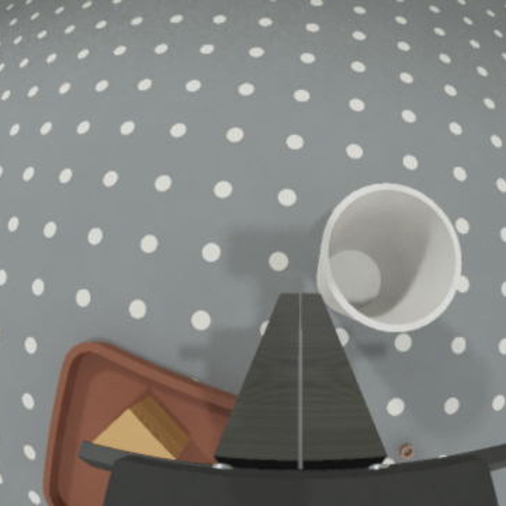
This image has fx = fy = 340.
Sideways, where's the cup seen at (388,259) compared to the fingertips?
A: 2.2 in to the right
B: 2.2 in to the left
A
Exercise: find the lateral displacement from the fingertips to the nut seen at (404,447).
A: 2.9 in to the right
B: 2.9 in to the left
A
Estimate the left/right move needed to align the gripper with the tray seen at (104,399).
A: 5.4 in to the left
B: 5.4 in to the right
A
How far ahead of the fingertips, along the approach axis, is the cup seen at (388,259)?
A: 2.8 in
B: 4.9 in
A
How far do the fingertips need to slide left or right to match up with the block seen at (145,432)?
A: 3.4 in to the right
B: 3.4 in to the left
B
